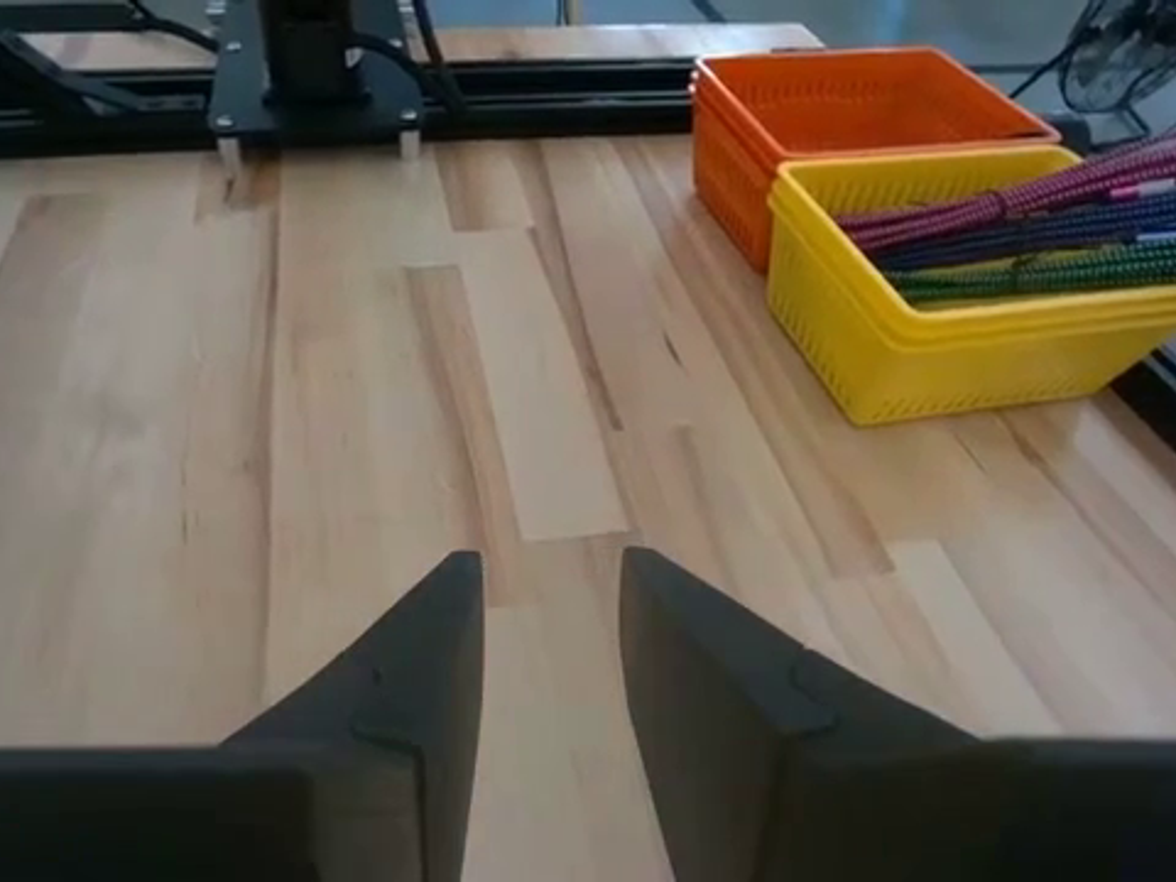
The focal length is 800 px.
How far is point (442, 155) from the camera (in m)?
0.489
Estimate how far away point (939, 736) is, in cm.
6.0
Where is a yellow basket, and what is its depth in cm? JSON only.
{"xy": [912, 363], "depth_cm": 30.4}
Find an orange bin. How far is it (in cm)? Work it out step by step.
Pixel: (787, 106)
Edges: (696, 182), (959, 63)
Apparent size = √((959 - 696)² + (182 - 63)²) = 289 px
Actual size ≈ 15.6 cm
Distance = focal length × actual size / apparent size = 800 × 15.6 / 289 = 43.2 cm
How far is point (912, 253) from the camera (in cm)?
34.5
